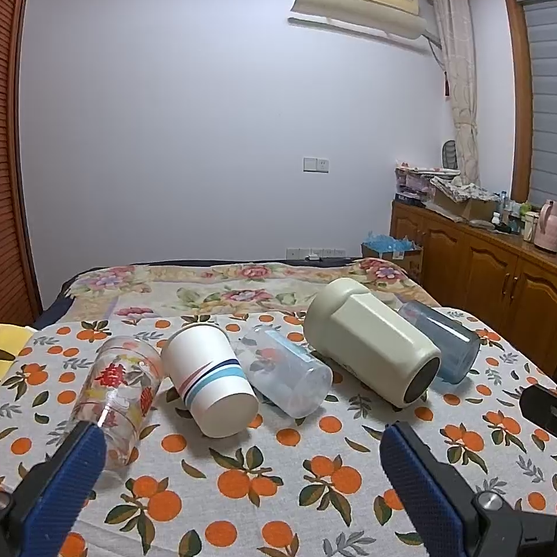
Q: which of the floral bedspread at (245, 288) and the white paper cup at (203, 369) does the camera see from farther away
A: the floral bedspread
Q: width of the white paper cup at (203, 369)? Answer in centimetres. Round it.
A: 5 centimetres
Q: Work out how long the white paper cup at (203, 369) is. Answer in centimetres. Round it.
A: 10 centimetres
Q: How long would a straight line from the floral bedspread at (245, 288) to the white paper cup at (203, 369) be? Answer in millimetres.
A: 1045 millimetres
